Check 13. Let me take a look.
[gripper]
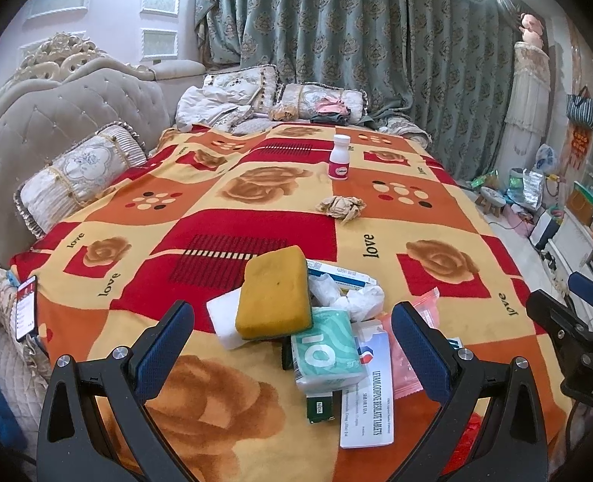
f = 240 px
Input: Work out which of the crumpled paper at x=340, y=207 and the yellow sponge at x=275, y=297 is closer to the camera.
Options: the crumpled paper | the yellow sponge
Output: the yellow sponge
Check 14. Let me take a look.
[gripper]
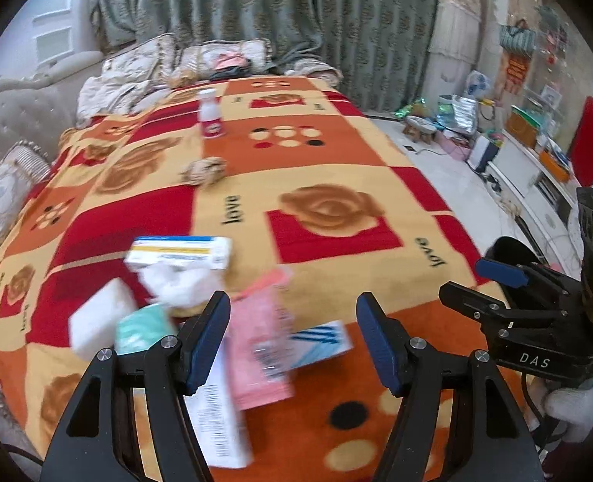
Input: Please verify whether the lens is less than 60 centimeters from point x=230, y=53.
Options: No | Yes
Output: No
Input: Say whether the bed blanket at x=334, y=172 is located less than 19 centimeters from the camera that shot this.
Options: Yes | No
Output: No
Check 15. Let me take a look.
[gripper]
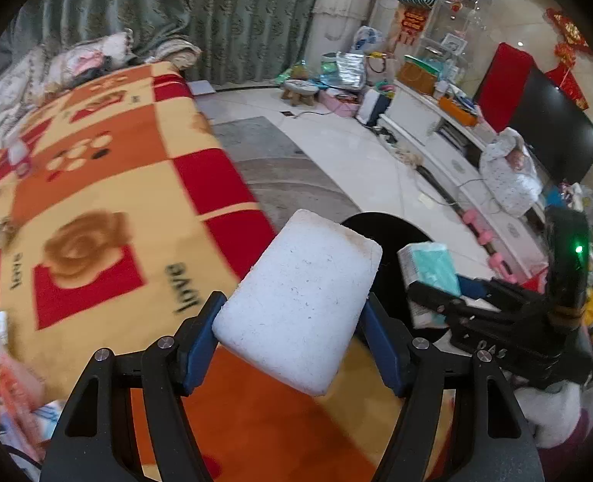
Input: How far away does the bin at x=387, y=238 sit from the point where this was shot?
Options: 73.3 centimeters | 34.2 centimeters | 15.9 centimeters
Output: 34.2 centimeters
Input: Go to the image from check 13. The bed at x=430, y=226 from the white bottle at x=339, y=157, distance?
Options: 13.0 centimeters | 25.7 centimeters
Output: 25.7 centimeters
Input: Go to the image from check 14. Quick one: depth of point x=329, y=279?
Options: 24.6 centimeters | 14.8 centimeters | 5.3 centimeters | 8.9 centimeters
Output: 24.6 centimeters
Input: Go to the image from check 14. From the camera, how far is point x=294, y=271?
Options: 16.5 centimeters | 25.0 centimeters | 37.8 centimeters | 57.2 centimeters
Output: 25.0 centimeters
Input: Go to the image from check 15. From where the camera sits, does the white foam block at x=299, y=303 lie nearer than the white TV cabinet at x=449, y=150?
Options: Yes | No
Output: Yes
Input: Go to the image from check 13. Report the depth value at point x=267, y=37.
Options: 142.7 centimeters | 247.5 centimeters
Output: 142.7 centimeters
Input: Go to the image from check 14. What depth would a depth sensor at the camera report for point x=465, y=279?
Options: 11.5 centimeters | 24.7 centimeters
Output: 24.7 centimeters
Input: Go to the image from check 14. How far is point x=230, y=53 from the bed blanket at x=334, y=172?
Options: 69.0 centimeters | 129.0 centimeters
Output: 129.0 centimeters
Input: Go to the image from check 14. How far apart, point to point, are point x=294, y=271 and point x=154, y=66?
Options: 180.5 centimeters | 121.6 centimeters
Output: 180.5 centimeters
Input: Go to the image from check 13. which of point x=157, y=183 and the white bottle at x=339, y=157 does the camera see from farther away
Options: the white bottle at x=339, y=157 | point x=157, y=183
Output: point x=157, y=183
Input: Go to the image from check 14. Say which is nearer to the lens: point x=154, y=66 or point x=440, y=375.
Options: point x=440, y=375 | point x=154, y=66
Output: point x=440, y=375
